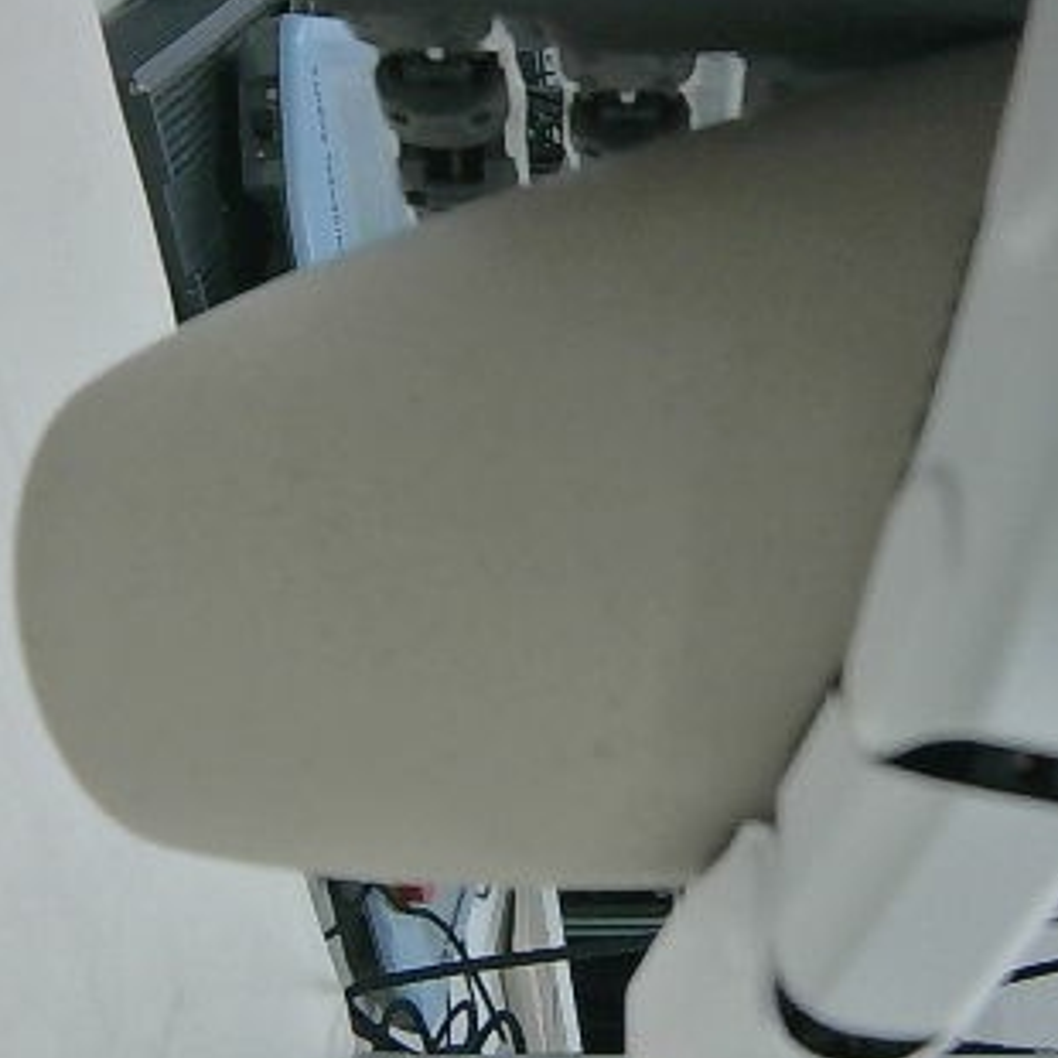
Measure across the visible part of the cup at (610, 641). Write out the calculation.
Actual size: about 5.3 cm
Edge pixels: (471, 209), (685, 875)
Size in the image = sqrt((685 - 471)^2 + (875 - 209)^2) = 700 px
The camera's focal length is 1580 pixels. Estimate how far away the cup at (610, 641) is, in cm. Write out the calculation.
Distance = focal length * actual size / size in the image = 1580 * 5.3 / 700 = 12.0 cm
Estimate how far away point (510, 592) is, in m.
0.11
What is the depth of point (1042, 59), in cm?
7.8
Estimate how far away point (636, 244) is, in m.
0.11
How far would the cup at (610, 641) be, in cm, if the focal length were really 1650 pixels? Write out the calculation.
Distance = focal length * actual size / size in the image = 1650 * 5.3 / 700 = 12.5 cm
